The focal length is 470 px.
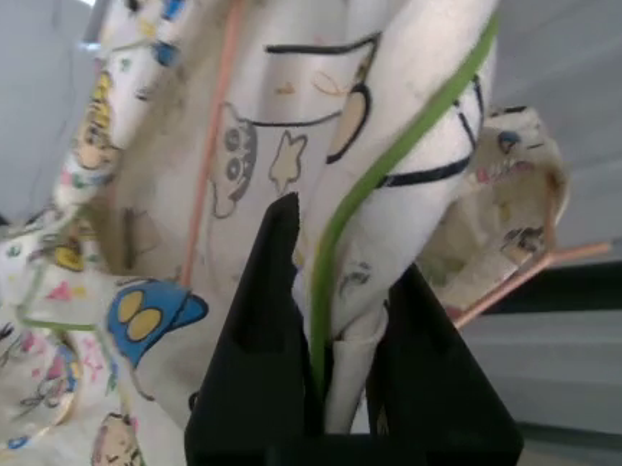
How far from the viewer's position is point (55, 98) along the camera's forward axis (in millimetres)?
1077

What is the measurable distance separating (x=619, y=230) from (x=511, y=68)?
39.8 centimetres

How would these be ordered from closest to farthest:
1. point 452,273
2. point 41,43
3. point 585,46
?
point 452,273
point 585,46
point 41,43

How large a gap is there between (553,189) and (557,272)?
4.5 cm

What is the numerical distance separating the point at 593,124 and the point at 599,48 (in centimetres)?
13.2

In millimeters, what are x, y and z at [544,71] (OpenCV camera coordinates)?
(353, -246, 725)

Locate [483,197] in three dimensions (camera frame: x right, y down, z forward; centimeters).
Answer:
(9.8, -2.0, 27.6)

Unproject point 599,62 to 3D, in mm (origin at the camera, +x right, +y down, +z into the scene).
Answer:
(408, -242, 682)

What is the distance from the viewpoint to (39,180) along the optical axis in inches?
40.39

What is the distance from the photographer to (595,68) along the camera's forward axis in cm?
69.1

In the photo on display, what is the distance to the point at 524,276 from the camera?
0.711 feet

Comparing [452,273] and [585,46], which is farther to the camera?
[585,46]

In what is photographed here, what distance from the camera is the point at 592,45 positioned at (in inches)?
26.34

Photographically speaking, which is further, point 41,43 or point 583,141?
point 41,43

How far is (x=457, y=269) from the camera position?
0.26m

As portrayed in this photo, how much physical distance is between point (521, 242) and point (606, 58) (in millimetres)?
592

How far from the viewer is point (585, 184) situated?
33.97 inches

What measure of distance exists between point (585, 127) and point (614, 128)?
3.9cm

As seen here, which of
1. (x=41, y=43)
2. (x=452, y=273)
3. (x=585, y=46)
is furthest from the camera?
(x=41, y=43)

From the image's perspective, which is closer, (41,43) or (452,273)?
(452,273)

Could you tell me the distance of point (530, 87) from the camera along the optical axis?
2.465 ft

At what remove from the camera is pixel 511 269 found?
8.92 inches

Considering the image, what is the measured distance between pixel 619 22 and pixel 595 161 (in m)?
0.25
